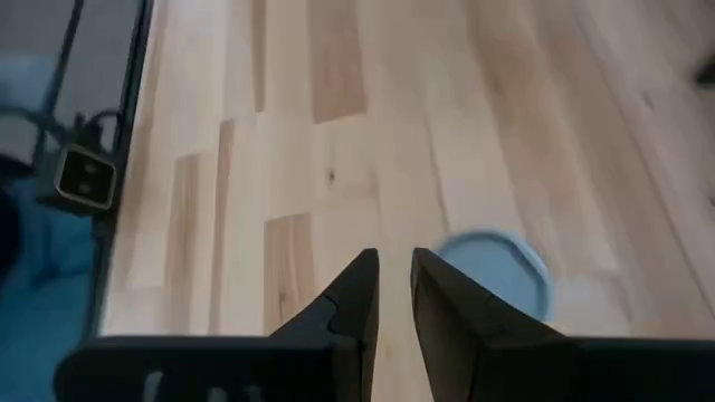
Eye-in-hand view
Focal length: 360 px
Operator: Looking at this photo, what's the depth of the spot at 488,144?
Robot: The distance from the camera to the spot at 488,144 is 25.1 cm.
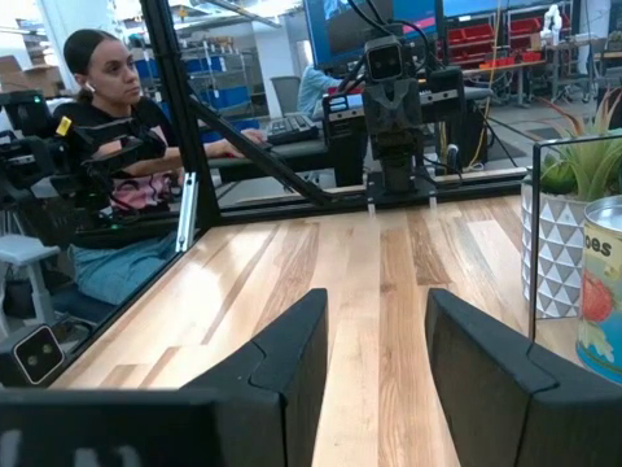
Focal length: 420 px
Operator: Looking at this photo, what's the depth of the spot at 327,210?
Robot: The distance from the camera to the spot at 327,210 is 68.5 cm.
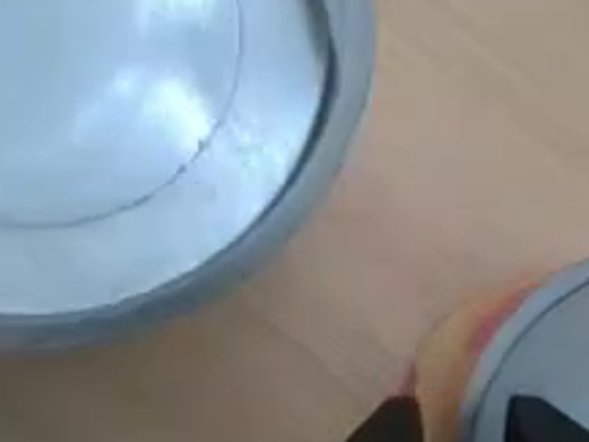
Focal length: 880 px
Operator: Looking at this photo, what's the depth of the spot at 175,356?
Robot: The distance from the camera to the spot at 175,356 is 13.4 cm.
